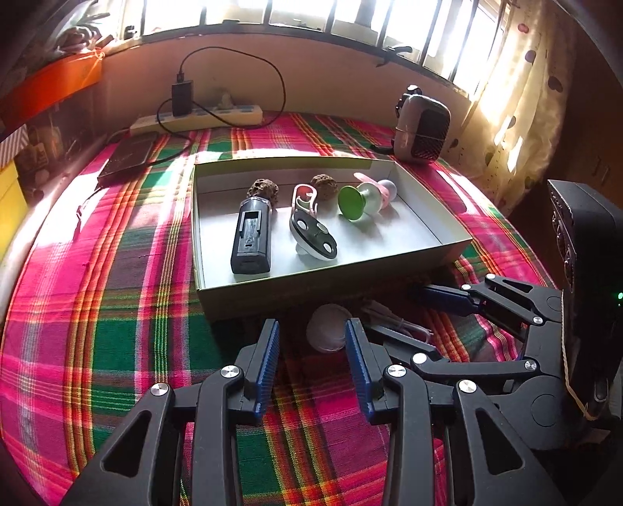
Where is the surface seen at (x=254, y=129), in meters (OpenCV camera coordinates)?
(-0.100, -0.239, 0.366)

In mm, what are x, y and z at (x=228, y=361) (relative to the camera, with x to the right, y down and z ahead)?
(-49, 57, 127)

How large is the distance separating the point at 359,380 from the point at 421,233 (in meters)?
0.21

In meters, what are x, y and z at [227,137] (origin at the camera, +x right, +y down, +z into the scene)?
(-0.132, -0.201, 0.324)

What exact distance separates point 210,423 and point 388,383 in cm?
5.9

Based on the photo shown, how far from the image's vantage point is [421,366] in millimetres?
98

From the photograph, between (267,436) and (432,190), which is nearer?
(267,436)

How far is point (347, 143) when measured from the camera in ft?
1.29

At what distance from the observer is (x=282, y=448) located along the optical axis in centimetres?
10.0

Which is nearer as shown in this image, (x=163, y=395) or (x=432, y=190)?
(x=163, y=395)

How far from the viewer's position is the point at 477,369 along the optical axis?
0.09 meters

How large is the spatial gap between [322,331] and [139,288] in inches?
5.29

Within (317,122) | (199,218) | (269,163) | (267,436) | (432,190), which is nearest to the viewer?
(267,436)

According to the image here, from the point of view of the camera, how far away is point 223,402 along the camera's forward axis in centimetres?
6.2

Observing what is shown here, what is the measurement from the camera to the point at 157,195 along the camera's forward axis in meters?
0.21

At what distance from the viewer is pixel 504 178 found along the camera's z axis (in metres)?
0.60

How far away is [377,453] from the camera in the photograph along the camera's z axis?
4.05 inches

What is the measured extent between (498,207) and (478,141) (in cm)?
26.5

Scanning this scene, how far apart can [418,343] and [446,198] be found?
30.5 cm

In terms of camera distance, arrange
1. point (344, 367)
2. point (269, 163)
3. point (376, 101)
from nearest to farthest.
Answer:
point (344, 367), point (269, 163), point (376, 101)

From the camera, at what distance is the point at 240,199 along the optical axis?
0.22 m

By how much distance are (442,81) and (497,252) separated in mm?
577

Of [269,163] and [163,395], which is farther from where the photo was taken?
[269,163]
